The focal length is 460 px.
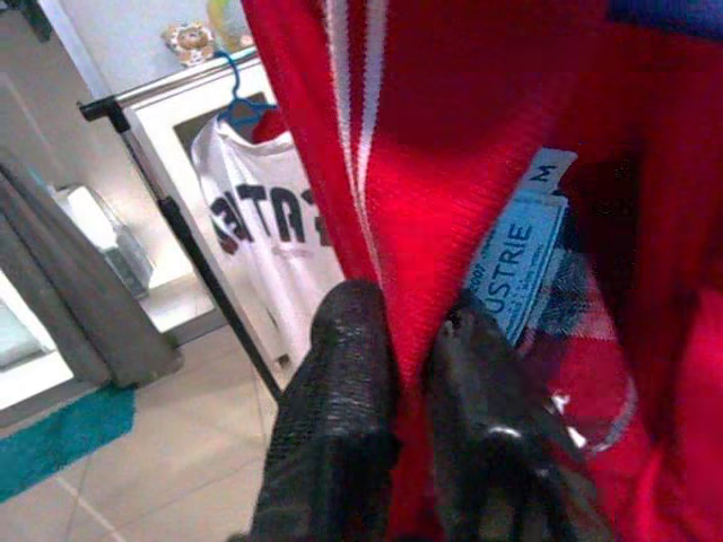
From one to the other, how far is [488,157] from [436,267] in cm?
1.7

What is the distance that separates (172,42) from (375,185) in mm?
1484

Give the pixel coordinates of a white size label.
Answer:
[522,254]

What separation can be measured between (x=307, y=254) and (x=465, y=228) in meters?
0.733

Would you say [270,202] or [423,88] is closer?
[423,88]

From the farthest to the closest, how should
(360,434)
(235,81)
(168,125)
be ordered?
1. (168,125)
2. (235,81)
3. (360,434)

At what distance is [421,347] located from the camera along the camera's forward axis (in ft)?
0.228

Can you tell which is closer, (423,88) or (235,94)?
(423,88)

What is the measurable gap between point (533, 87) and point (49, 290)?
5.063 ft

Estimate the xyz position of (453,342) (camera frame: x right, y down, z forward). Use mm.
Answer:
(13, 11, 67)

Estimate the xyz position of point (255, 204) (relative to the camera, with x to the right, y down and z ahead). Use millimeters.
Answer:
(-183, -110, 773)

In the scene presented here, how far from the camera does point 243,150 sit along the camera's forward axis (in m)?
0.726

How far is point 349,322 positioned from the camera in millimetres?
71

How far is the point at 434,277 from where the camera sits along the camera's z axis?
0.067 metres

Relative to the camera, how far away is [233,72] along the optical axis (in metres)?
0.713

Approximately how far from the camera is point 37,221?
47.82 inches

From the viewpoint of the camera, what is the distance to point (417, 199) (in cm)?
6.6

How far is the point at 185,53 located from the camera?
1308 millimetres
